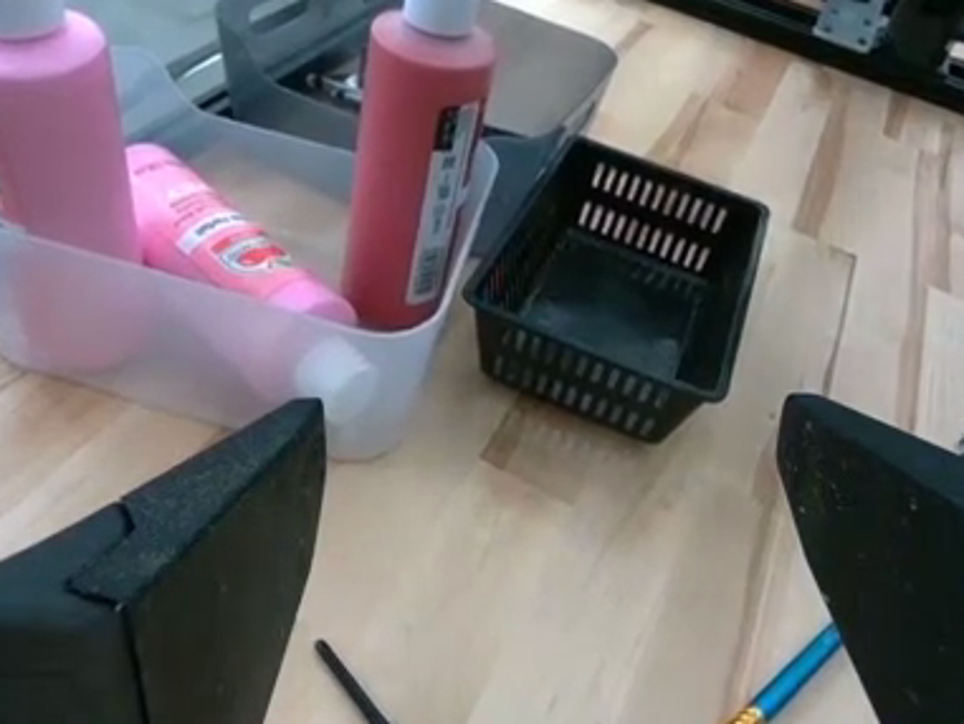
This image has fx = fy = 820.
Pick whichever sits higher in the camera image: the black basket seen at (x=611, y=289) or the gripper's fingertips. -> the black basket seen at (x=611, y=289)
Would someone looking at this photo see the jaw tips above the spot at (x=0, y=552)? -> yes
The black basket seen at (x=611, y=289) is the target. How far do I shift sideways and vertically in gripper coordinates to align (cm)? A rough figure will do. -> 6 centimeters right, then 10 centimeters down
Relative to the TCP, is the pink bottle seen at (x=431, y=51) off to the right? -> no
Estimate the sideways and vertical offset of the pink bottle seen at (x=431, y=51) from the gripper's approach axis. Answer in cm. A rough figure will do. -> 3 centimeters left, then 3 centimeters up
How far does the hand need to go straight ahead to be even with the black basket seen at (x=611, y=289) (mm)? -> about 315 millimeters
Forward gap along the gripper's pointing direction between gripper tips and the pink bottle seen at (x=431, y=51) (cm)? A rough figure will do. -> about 21 centimeters
